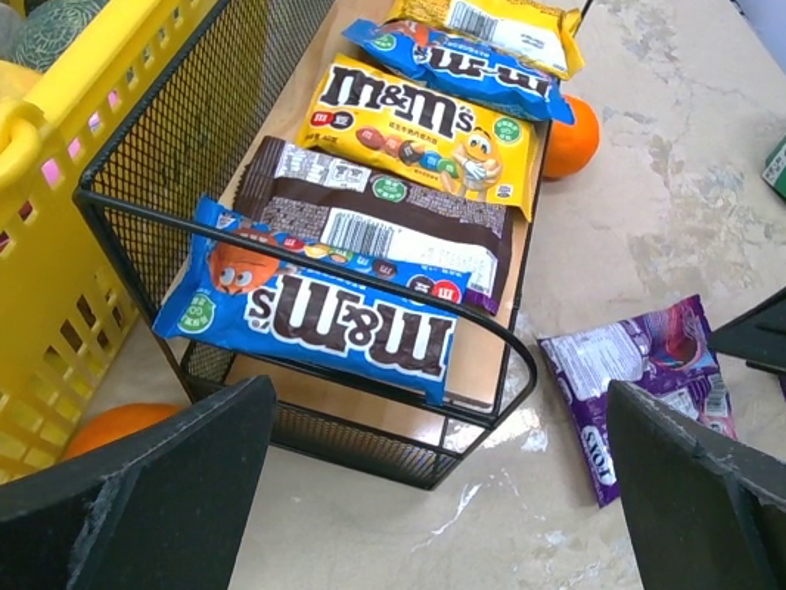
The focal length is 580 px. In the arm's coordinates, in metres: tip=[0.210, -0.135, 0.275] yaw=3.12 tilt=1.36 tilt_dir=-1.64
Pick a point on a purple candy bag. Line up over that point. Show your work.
Purple candy bag: pixel (655, 350)
Where the gripper would land: (352, 530)
Offset right in the picture ~ 0.227 m
Offset up in the picture ~ 0.140 m
Picture right, in the arm's axes = (cos(yaw), sin(yaw)) = (cos(3.12), sin(3.12)) = (-1.000, 0.022)
Picture up, in the arm's axes = (-sin(yaw), cos(yaw)) = (-0.022, -1.000)
Move = offset right * picture right + offset up * picture up = 0.227 * (-1.000, 0.022) + 0.140 * (-0.022, -1.000) = (-0.230, -0.135) m
Goal = tip + move = (0.210, -0.135) + (-0.230, -0.135) = (-0.020, -0.270) m
Distance to move = sqrt((-0.230)**2 + (-0.135)**2) = 0.267 m
Lined up before moving (within 0.02 m)? 0.267 >= 0.02, so no
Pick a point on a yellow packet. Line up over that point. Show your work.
Yellow packet: pixel (373, 118)
Where the gripper would land: (352, 530)
Offset right in the picture ~ -0.022 m, after correcting for the viewing angle (in raw pixels, the point is right of the landing spot)
Offset up in the picture ~ 0.172 m
Picture right, in the arm's axes = (cos(yaw), sin(yaw)) = (cos(3.12), sin(3.12)) = (-1.000, 0.022)
Picture up, in the arm's axes = (-sin(yaw), cos(yaw)) = (-0.022, -1.000)
Move = offset right * picture right + offset up * picture up = -0.022 * (-1.000, 0.022) + 0.172 * (-0.022, -1.000) = (0.018, -0.172) m
Goal = tip + move = (0.210, -0.135) + (0.018, -0.172) = (0.228, -0.307) m
Distance to move = sqrt(0.018**2 + (-0.172)**2) = 0.173 m
Lined up before moving (within 0.02 m)? 0.173 >= 0.02, so no
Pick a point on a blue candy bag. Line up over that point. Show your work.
Blue candy bag: pixel (451, 64)
Where the gripper would land: (352, 530)
Offset right in the picture ~ 0.018 m
Offset up in the picture ~ 0.224 m
Picture right, in the arm's axes = (cos(yaw), sin(yaw)) = (cos(3.12), sin(3.12)) = (-1.000, 0.022)
Picture up, in the arm's axes = (-sin(yaw), cos(yaw)) = (-0.022, -1.000)
Move = offset right * picture right + offset up * picture up = 0.018 * (-1.000, 0.022) + 0.224 * (-0.022, -1.000) = (-0.023, -0.224) m
Goal = tip + move = (0.210, -0.135) + (-0.023, -0.224) = (0.187, -0.359) m
Distance to move = sqrt((-0.023)**2 + (-0.224)**2) = 0.225 m
Lined up before moving (within 0.02 m)? 0.225 >= 0.02, so no
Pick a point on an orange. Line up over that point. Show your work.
Orange: pixel (572, 143)
Where the gripper would land: (352, 530)
Offset right in the picture ~ 0.157 m
Offset up in the picture ~ 0.317 m
Picture right, in the arm's axes = (cos(yaw), sin(yaw)) = (cos(3.12), sin(3.12)) = (-1.000, 0.022)
Picture up, in the arm's axes = (-sin(yaw), cos(yaw)) = (-0.022, -1.000)
Move = offset right * picture right + offset up * picture up = 0.157 * (-1.000, 0.022) + 0.317 * (-0.022, -1.000) = (-0.164, -0.314) m
Goal = tip + move = (0.210, -0.135) + (-0.164, -0.314) = (0.046, -0.449) m
Distance to move = sqrt((-0.164)**2 + (-0.314)**2) = 0.354 m
Lined up before moving (within 0.02 m)? 0.354 >= 0.02, so no
